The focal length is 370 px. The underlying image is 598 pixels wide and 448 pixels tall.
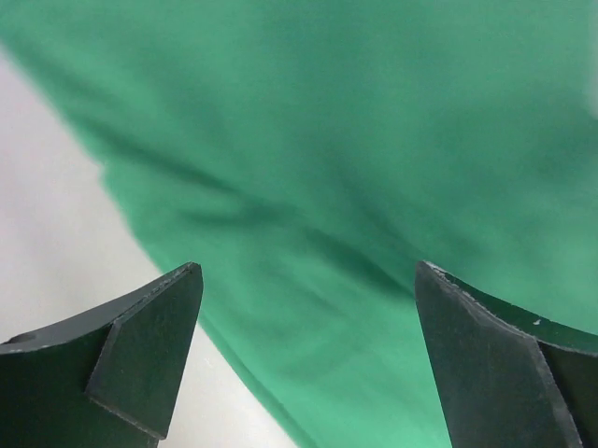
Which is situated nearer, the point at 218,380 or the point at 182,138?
the point at 182,138

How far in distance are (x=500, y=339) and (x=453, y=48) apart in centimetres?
12.3

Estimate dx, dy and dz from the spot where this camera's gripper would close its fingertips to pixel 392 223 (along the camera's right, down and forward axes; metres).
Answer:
(0.041, -0.020, 0.021)

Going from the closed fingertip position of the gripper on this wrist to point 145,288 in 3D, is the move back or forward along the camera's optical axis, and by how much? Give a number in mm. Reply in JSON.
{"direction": "back", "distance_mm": 36}

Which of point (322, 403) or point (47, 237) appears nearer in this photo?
point (322, 403)

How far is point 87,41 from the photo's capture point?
16.9 centimetres

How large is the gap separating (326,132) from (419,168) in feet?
0.149

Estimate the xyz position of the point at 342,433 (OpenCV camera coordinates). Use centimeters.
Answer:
(2.1, 11.4, 19.7)

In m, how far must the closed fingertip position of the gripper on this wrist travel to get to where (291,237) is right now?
0.031

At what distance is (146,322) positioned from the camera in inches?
3.94

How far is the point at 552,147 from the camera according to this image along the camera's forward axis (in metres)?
0.157

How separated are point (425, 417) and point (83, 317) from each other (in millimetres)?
173

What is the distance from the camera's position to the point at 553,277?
6.45 inches

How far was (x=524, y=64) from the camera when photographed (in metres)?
0.150

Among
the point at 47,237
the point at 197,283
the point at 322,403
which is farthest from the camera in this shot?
the point at 47,237

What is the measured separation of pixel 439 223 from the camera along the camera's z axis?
16.8 cm

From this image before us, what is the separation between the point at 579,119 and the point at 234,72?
15.2cm

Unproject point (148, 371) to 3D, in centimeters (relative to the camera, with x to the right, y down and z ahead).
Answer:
(-4.3, 4.1, 10.1)

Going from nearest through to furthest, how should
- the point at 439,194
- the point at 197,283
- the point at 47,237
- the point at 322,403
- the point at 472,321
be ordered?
the point at 472,321
the point at 197,283
the point at 439,194
the point at 322,403
the point at 47,237

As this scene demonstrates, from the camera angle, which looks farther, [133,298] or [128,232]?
[128,232]

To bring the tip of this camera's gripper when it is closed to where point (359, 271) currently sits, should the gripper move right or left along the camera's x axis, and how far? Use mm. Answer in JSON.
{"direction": "right", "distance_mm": 26}

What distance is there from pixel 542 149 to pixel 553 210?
28 mm

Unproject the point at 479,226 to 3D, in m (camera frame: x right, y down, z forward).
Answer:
(0.080, 0.001, 0.166)

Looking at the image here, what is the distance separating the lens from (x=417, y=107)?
160 mm

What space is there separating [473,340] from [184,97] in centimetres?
15.5

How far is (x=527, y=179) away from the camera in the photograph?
0.161 metres

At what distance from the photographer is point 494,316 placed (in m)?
0.088
